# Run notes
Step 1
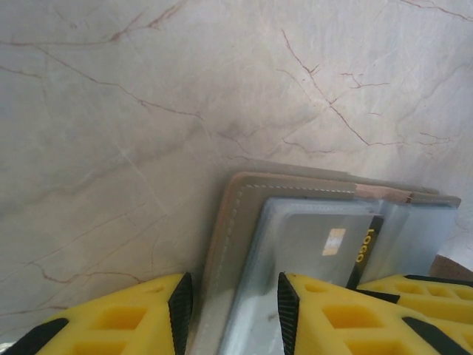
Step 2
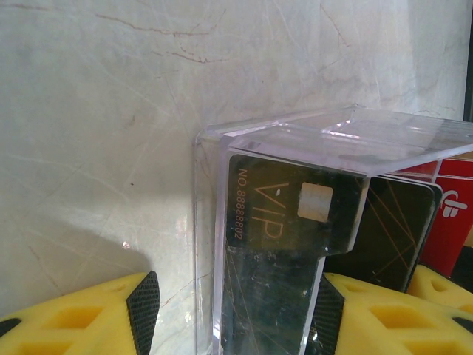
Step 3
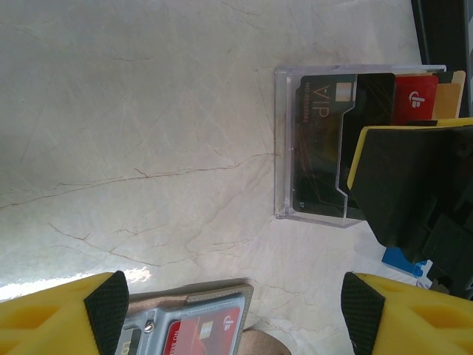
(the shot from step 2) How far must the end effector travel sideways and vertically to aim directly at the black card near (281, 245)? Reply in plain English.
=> 0.015 metres to the right and 0.013 metres up should do it.
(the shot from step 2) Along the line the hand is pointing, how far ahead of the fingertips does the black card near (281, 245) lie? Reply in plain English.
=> Approximately 0.005 metres.
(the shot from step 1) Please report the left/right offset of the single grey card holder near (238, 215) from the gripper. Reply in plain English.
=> It's 0.001 metres to the right.
